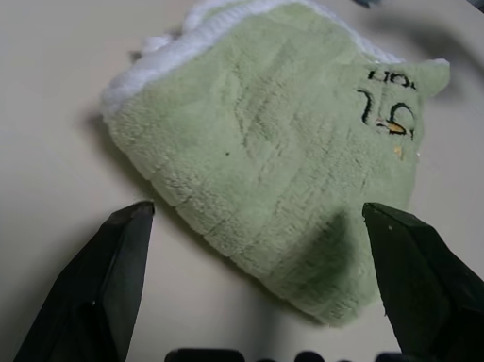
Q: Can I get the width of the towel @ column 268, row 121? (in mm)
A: 125 mm
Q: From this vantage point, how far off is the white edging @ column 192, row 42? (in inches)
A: 6.2 in
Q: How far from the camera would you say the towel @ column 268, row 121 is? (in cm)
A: 14.8 cm
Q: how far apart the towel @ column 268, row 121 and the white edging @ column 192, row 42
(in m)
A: 0.047 m
